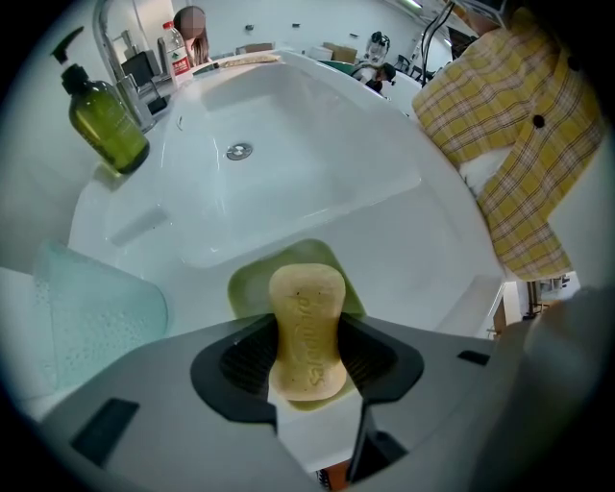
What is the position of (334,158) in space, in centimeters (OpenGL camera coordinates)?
(5.6, 17.9, -26.7)

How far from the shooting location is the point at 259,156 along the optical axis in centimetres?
30.2

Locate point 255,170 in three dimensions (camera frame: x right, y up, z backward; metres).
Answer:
(-0.112, 0.160, -0.280)

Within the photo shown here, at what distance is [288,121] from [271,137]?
0.271 ft

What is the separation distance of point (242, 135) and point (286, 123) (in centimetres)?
12.9

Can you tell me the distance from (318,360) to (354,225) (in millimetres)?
147

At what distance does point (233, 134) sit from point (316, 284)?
0.467 m

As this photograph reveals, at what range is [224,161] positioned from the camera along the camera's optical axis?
0.283 m

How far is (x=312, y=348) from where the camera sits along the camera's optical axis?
79mm

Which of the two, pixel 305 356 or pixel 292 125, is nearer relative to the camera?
pixel 305 356

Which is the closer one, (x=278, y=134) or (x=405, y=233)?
(x=405, y=233)

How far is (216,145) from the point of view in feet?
1.001

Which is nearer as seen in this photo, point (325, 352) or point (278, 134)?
point (325, 352)

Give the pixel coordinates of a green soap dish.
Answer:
(246,289)

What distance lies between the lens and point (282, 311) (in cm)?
8.6

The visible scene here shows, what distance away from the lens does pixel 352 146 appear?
25.4cm

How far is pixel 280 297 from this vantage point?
3.45 inches

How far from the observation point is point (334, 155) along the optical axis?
0.886 ft
